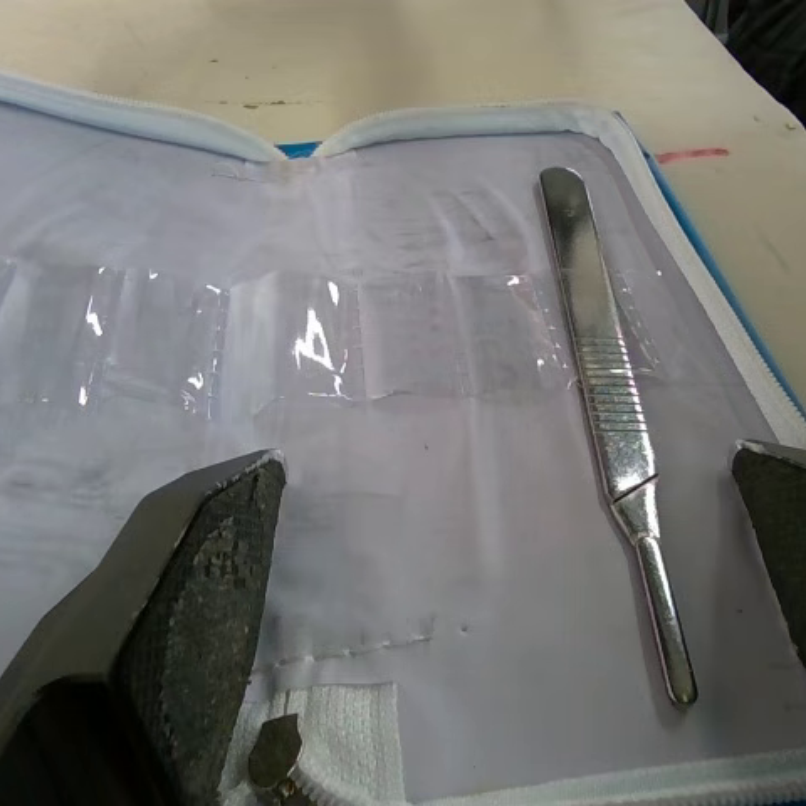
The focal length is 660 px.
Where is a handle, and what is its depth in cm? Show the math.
Location: (675, 664)
Endpoints: (644, 538), (686, 704)
Apparent size = sqrt((686 - 644)^2 + (704 - 538)^2) = 171 px
Physical size: about 2.1 cm
Depth = focal length * physical size / apparent size = 660 * 2.1 / 171 = 8.1 cm
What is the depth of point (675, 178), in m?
0.16
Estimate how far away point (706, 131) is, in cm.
18.0
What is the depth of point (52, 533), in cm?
9.2
